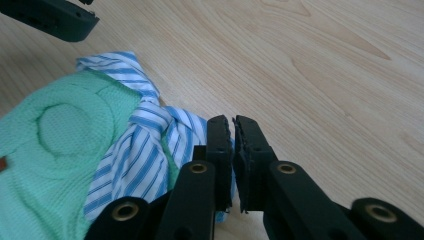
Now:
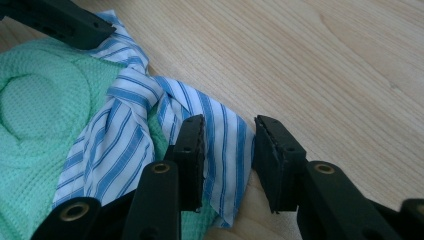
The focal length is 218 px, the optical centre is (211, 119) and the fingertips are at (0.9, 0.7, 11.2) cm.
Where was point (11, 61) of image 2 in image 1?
[48, 93]
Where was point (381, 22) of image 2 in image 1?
[337, 66]
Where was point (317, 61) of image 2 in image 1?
[290, 95]
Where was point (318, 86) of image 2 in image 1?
[291, 114]
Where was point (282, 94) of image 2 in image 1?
[263, 121]
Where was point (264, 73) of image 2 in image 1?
[249, 104]
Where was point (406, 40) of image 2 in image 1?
[355, 80]
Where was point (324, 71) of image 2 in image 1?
[295, 103]
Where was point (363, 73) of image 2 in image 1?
[324, 104]
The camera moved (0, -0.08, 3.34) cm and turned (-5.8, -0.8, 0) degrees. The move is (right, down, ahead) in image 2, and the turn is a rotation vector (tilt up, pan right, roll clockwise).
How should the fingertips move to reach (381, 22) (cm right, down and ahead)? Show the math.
Same point in image 1: (337, 66)
Lens distortion: small
Without the rotation = (337, 66) rotated by (5.8, 0.8, 0) degrees = (345, 41)
Parallax in x = 345 − 381 = -36 px
Pixels from centre = 345 − 211 = 134 px
Depth = (focal length × move right − pixels from centre × move ahead) ÷ parallax = (218 × 0 − 134 × 3.34) ÷ (-36) = (0 − 447.56) ÷ (-36) = -447.56 ÷ (-36) = 12.4 cm
Right of the camera ≈ 9.8 cm
Down from the camera ≈ -5.6 cm
Offset = (right, down, depth) − fingertips = (9.8, -5.6, 12.4) − (0.9, 0.7, 11.2) = (8.9, -6.3, 1.2) cm
Between the fingers? no
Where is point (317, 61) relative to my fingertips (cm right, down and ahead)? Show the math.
Same point in image 1: (290, 95)
Lens distortion: small
Without the rotation = (290, 95) rotated by (5.8, 0.8, 0) degrees = (295, 72)
Parallax in x = 295 − 317 = -22 px
Pixels from centre = 295 − 211 = 84 px
Depth = (focal length × move right − pixels from centre × move ahead) ÷ parallax = (218 × 0 − 84 × 3.34) ÷ (-22) = (0 − 280.56) ÷ (-22) = -280.56 ÷ (-22) = 12.8 cm
Right of the camera = (x − centre x) × depth ÷ focal length = (317 − 211) × 12.8 ÷ 218 = 6.2 cm
Down from the camera = (y − centre y) × depth ÷ focal length = (61 − 119) × 12.8 ÷ 218 = -3.4 cm
Offset = (right, down, depth) − fingertips = (6.2, -3.4, 12.8) − (0.9, 0.7, 11.2) = (5.3, -4.1, 1.6) cm
Between the fingers? no
